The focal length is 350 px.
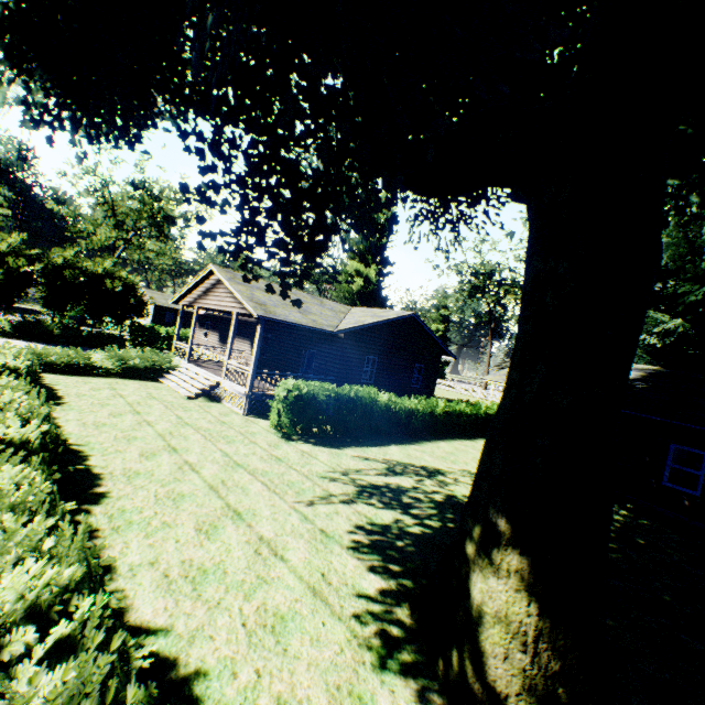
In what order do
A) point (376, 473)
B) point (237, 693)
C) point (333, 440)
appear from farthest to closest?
point (333, 440) → point (376, 473) → point (237, 693)

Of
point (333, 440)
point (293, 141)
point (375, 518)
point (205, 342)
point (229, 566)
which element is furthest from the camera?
point (205, 342)

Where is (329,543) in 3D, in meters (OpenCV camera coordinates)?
(-0.45, 3.84, 7.09)

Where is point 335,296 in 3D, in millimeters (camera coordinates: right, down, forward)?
(-1766, -5755, 36469)

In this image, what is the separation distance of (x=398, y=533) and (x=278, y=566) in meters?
3.03

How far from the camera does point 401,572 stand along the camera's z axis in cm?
661

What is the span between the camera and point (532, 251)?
195 inches

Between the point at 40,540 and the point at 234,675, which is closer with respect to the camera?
the point at 234,675

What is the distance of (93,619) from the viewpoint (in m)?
2.93

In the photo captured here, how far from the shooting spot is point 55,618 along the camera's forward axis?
10.5 ft

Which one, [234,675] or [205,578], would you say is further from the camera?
[205,578]

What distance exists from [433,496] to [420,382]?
14.5m

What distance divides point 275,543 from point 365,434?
10.0 metres

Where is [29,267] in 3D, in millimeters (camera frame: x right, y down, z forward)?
(-23145, -6111, 25234)

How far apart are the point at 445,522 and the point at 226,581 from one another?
5640 millimetres

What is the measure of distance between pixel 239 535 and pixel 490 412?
19.8 metres

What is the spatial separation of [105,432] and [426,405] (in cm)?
1403

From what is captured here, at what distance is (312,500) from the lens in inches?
347

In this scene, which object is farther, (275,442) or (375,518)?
(275,442)

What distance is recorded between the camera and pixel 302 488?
9.39 meters

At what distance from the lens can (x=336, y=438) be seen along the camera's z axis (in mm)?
14844

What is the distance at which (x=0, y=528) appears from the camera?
14.3 feet

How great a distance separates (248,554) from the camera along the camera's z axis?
6.25 m
